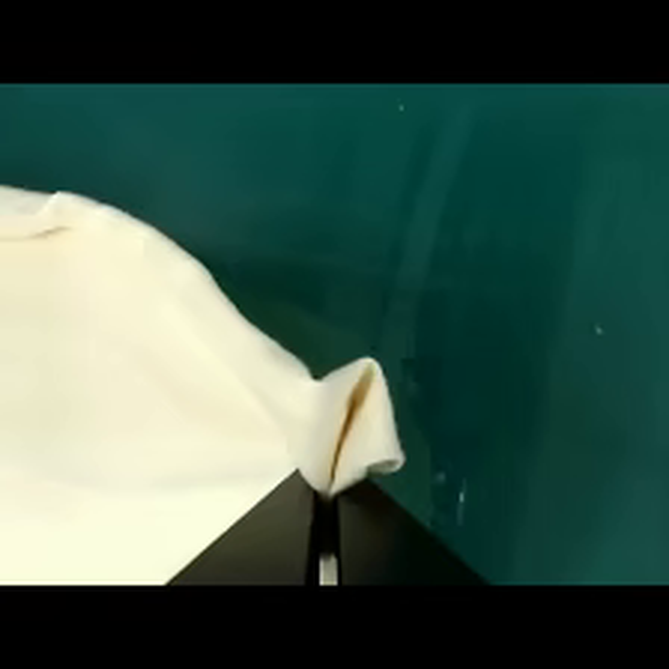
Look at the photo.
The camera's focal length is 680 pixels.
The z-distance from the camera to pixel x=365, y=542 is 11.9 centimeters.
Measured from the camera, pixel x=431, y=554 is 11.4 centimeters away.
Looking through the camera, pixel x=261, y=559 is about 11.2 centimeters away.
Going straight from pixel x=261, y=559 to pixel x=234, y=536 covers 1.1 centimeters.
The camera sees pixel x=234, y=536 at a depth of 12.2 centimeters.
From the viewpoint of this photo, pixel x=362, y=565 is 11.1 centimeters away.
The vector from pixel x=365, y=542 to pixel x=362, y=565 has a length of 0.8 centimeters.
